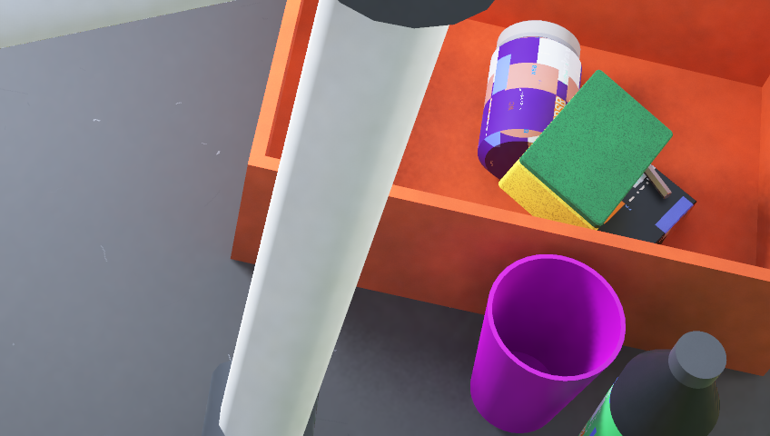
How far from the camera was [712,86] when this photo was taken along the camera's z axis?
49.77 inches

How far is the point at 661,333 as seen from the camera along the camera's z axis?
1114 millimetres

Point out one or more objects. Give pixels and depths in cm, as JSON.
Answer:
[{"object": "jar", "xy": [526, 90], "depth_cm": 114.8}, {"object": "cup", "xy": [547, 336], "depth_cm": 109.1}]

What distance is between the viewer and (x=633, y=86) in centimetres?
125.1

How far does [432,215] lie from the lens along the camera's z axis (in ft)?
3.39

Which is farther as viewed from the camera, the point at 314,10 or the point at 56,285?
the point at 314,10

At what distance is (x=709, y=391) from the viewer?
3.092ft

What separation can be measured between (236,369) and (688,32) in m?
0.54

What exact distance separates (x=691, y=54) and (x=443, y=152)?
216 mm

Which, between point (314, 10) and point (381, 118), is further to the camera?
point (314, 10)

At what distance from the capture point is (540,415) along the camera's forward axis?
1052 millimetres

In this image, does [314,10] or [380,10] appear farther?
[314,10]

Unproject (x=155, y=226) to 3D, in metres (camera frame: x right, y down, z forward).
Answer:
(-0.157, 0.006, 1.120)

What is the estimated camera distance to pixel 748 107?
126.0 centimetres

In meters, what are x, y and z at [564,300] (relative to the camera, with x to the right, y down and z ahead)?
(0.116, 0.053, 1.060)

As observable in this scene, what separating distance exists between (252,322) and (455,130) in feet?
1.45

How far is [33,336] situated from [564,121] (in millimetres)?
377

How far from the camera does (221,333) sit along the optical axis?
1087 millimetres
